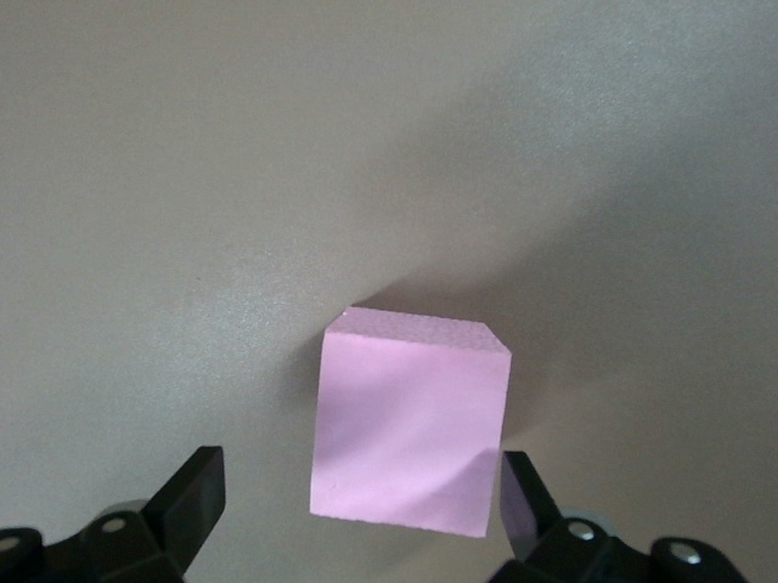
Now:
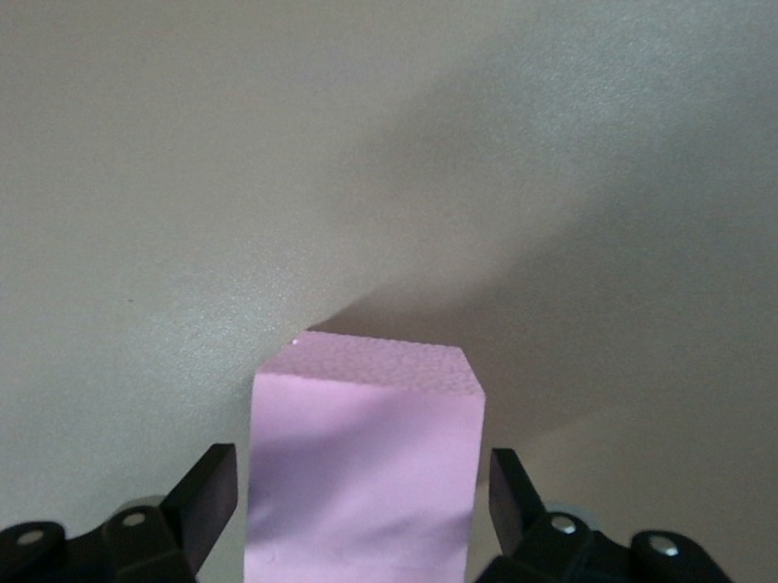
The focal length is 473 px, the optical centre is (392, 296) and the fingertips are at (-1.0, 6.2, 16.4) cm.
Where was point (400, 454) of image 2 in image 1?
[441, 399]
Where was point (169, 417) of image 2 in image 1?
[229, 380]
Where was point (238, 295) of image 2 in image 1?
[292, 275]
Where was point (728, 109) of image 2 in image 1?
[718, 121]
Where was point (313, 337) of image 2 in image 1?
[358, 311]
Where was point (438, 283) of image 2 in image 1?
[465, 267]
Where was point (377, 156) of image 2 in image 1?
[415, 156]
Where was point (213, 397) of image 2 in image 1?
[268, 364]
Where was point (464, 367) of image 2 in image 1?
[490, 335]
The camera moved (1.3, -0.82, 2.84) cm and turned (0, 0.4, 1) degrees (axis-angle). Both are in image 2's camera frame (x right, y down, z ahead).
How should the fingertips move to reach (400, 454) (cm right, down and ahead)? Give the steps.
Same point in image 1: (441, 399)
Lens distortion: small
Corrected for the turn = (441, 399) rotated by (0, -0.4, -1) degrees = (439, 398)
Shift in y = 398 - 454 = -56 px
Pixels from centre = 398 - 296 = 102 px
Depth = (focal length · move down - pixels from centre · move ahead) / shift = (473 · (-0.82) - 102 · 2.84) / (-56) = (-387.86 - 289.68) / (-56) = -677.54 / (-56) = 12.1 cm
Right of the camera = (x - centre x) · depth / focal length = (400 - 392) · 12.1 / 473 = 0.2 cm
Down from the camera = (y - centre y) · depth / focal length = (454 - 296) · 12.1 / 473 = 4.0 cm
From the fingertips = (right, down, depth) - fingertips = (0.2, 4.0, 12.1) - (-1.0, 6.2, 16.4) = (1.2, -2.2, -4.3) cm
If I closed now, would that point be between the fingertips? no
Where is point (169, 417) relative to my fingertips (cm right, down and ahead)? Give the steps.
Same point in image 1: (229, 380)
Lens distortion: small
Corrected for the turn = (229, 380) rotated by (0, -0.4, -1) degrees = (227, 383)
Shift in x = 227 - 169 = 58 px
Pixels from centre = 227 - 392 = -165 px
Depth = (focal length · move right - pixels from centre · move ahead) / shift = (473 · 1.3 - (-165) · 2.84) / 58 = (614.9 - (-468.6)) / 58 = 1083.5 / 58 = 18.7 cm
Right of the camera = (x - centre x) · depth / focal length = (169 - 392) · 18.7 / 473 = -8.8 cm
Down from the camera = (y - centre y) · depth / focal length = (417 - 296) · 18.7 / 473 = 4.8 cm
From the fingertips = (right, down, depth) - fingertips = (-8.8, 4.8, 18.7) - (-1.0, 6.2, 16.4) = (-7.8, -1.4, 2.3) cm
If I closed now, would that point be between the fingertips? no
